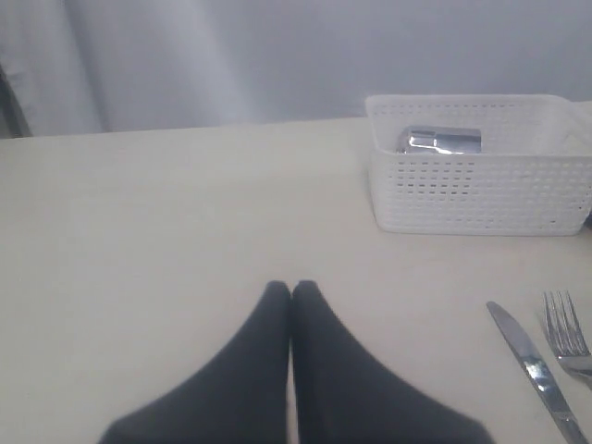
For the spot at (573, 340) and the spot at (530, 44), which is farther from the camera? Answer: spot at (530, 44)
What depth does the camera see the spot at (451, 91) at? (Unit: cm) Number only. Answer: 79.2
Camera-to-spot at (375, 377) range? (Unit: cm) Number only. Answer: 7.2
The spot at (375, 43) or the spot at (145, 166), which one's closer? Answer: spot at (145, 166)
is the camera less than 40 centimeters away from the spot at (406, 51) Answer: no
